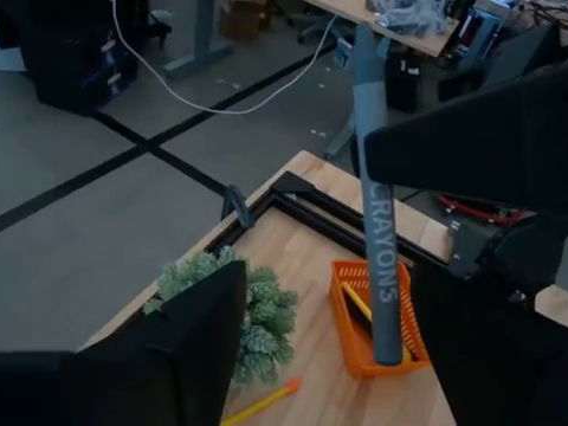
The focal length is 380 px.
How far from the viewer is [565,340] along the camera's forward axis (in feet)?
0.200

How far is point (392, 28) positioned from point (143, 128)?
4.497 feet

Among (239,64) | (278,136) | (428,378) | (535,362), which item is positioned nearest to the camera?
(535,362)

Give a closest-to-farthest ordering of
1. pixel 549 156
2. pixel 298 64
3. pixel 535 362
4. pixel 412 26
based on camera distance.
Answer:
pixel 535 362 < pixel 549 156 < pixel 412 26 < pixel 298 64

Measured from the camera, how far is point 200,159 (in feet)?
6.659

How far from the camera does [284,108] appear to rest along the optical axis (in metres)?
2.619

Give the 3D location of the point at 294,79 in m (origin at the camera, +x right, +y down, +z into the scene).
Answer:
(0.081, -1.027, 2.963)

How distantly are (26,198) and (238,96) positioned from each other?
1433 millimetres

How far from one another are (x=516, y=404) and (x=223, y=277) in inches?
2.54

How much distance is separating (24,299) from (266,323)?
125.3 cm

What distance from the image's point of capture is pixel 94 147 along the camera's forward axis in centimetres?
189.7

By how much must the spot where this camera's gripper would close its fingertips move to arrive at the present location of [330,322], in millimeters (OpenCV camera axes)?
(50, 129, 410)

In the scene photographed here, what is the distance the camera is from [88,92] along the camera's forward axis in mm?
1973

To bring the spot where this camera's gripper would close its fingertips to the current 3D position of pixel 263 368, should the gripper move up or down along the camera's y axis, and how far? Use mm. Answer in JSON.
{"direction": "down", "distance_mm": 126}

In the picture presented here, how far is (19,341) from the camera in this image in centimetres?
119.3

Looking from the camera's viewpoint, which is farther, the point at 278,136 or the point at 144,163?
the point at 278,136

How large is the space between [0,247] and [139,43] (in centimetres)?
165.7

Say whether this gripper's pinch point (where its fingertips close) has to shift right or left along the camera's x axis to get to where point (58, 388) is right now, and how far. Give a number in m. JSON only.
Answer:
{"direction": "left", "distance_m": 0.035}

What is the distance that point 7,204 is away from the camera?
1.548m

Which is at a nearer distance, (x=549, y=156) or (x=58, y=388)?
(x=58, y=388)

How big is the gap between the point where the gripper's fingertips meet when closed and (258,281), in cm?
29.3

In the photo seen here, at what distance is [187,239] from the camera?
1629 mm

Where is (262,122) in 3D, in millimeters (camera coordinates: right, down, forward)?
(-135, -568, 2425)

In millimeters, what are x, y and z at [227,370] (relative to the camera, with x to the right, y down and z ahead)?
(-13, 37, 91)

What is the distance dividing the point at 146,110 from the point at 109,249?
40.29 inches

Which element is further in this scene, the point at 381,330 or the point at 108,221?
the point at 108,221

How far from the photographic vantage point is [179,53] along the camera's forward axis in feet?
9.027
